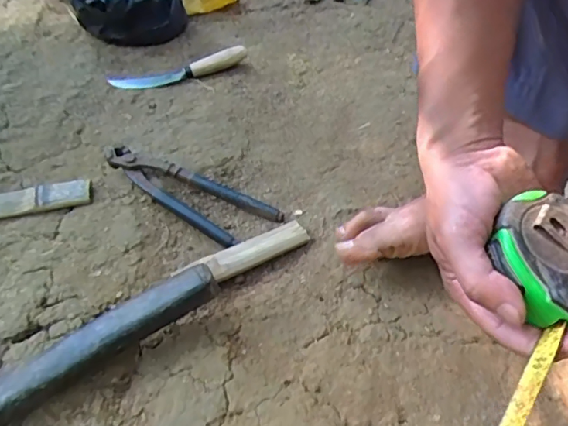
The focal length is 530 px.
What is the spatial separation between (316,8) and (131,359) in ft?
2.341

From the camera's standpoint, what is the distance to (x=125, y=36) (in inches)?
33.45

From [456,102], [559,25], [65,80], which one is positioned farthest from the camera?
[65,80]

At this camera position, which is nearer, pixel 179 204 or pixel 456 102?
pixel 456 102

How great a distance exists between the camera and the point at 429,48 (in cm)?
35.0

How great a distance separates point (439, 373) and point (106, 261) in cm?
34.2

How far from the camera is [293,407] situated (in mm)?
423

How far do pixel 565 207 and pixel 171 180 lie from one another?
1.400ft

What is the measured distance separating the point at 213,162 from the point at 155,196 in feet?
0.276

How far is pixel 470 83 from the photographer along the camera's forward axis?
34.4 centimetres

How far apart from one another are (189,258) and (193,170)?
12.1 centimetres

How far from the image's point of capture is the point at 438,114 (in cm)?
34.6

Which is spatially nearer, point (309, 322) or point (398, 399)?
point (398, 399)

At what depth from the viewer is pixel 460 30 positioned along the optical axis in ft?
1.128

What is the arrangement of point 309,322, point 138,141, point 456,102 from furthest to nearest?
point 138,141 > point 309,322 > point 456,102

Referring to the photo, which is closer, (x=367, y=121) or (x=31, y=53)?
(x=367, y=121)

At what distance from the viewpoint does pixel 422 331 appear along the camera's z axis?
1.519 ft

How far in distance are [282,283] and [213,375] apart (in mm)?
114

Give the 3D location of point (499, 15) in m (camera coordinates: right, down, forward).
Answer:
(0.145, -0.133, 0.354)

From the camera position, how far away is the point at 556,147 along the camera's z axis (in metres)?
0.460

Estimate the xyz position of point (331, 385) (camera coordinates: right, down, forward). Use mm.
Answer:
(40, 144, 441)

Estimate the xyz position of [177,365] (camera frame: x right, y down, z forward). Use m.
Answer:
(-0.092, 0.131, 0.455)

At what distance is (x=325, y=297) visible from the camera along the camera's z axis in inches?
19.86
